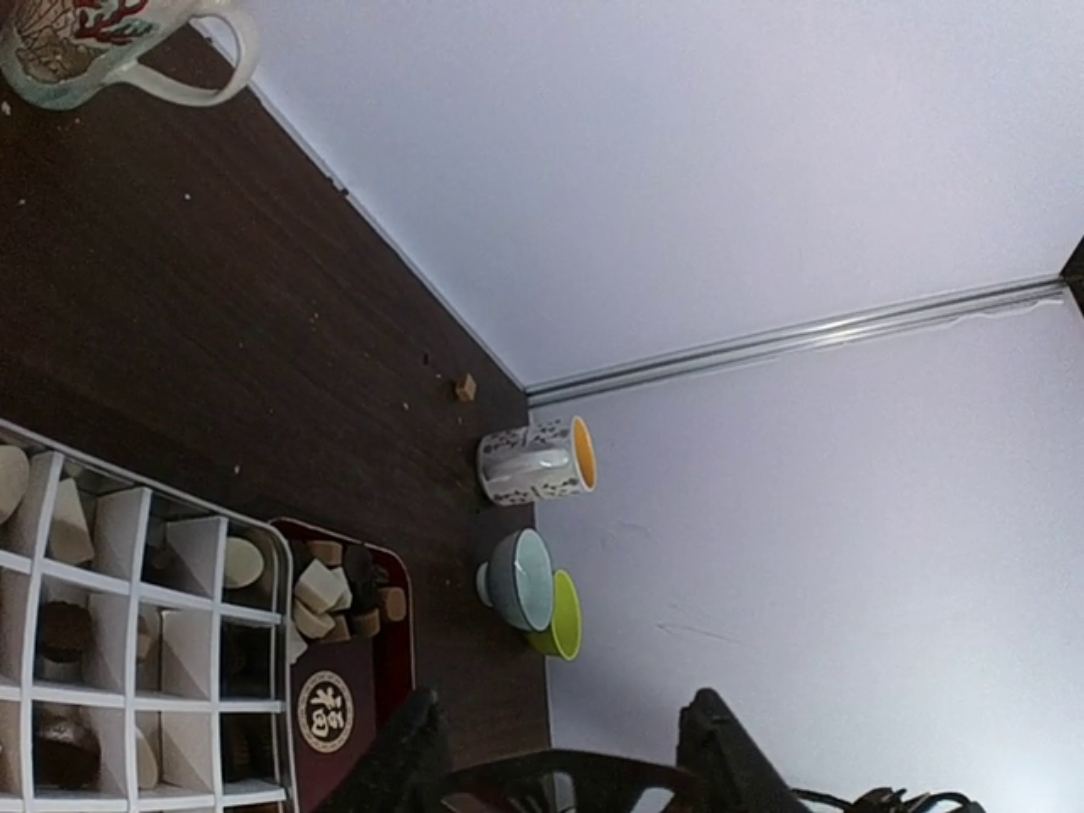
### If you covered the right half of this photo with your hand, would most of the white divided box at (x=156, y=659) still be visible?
yes

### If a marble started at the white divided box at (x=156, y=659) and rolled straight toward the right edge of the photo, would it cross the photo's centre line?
yes

